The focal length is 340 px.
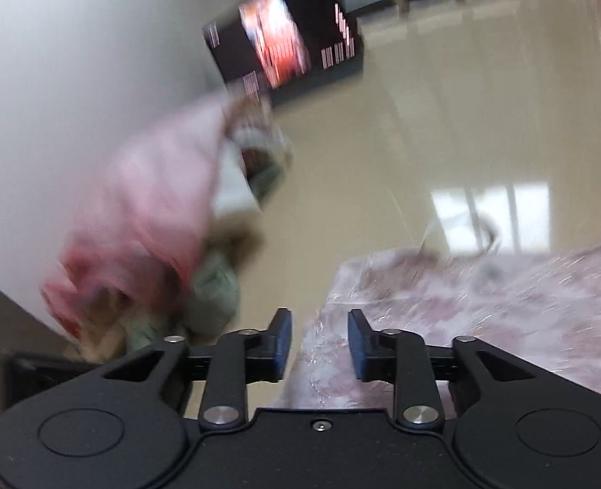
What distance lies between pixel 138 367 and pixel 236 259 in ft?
0.867

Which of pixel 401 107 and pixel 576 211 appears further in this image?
pixel 401 107

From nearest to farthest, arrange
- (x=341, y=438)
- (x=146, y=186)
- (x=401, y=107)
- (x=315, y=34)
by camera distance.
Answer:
(x=341, y=438), (x=146, y=186), (x=401, y=107), (x=315, y=34)

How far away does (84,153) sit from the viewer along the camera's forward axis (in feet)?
1.579

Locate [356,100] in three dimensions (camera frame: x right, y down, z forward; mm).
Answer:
(74, -194, 428)

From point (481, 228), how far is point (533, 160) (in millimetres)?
80

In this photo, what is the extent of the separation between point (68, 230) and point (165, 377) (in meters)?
0.528

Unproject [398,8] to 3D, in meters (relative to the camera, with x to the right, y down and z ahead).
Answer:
(0.211, -0.523, 0.599)

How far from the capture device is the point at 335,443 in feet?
0.169

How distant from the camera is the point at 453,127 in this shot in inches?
11.47

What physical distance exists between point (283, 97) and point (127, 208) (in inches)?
15.57

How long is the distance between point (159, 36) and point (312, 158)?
483 millimetres

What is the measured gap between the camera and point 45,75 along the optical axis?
0.403 m

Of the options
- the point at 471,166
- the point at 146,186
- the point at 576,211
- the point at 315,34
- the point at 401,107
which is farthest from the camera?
the point at 315,34

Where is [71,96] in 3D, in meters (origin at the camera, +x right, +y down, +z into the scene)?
(-0.400, -0.248, 0.447)

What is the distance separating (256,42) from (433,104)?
1.447ft

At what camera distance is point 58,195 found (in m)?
0.448

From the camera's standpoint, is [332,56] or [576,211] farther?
[332,56]

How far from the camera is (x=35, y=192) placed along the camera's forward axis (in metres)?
0.417

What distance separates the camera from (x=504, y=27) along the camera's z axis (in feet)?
1.186

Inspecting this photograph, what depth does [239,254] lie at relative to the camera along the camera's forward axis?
0.346 metres

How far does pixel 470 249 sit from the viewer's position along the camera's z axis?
0.208m
